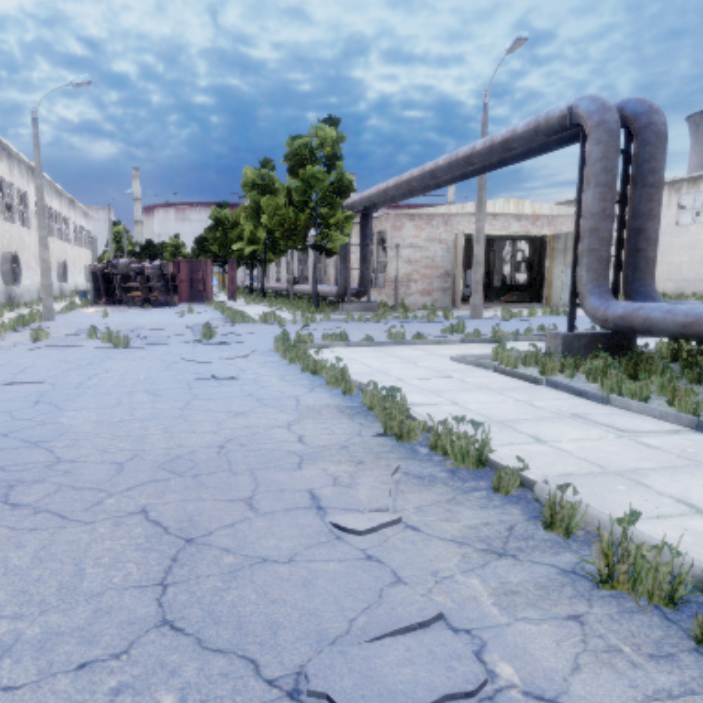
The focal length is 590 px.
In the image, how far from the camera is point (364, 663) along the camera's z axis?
2.71m

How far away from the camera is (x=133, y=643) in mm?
2779

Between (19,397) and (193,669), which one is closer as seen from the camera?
(193,669)

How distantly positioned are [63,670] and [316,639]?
1.23m

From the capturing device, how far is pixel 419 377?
1083cm

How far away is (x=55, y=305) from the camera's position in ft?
128

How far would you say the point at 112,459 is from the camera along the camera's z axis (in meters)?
5.65

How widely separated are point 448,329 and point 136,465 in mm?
14478

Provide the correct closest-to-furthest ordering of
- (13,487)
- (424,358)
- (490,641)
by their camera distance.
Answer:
(490,641) → (13,487) → (424,358)

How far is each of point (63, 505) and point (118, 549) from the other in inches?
40.6

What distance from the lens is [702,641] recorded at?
309 cm

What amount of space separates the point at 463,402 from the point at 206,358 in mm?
6497

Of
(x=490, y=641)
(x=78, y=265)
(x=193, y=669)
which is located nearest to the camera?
(x=193, y=669)

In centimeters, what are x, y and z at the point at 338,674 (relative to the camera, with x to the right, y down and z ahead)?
(-7, 146, 262)

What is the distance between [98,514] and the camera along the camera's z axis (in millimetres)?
4298

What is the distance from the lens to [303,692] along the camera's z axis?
8.31ft

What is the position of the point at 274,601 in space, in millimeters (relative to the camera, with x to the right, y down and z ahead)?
(-447, 1417, 3250)

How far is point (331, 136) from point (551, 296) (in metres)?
15.0

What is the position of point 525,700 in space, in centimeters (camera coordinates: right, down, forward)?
(74, 151, 261)

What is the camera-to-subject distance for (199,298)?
41379 mm

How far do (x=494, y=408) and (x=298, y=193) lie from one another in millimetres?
21232

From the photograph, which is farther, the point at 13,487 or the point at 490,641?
the point at 13,487

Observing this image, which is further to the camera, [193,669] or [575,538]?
[575,538]
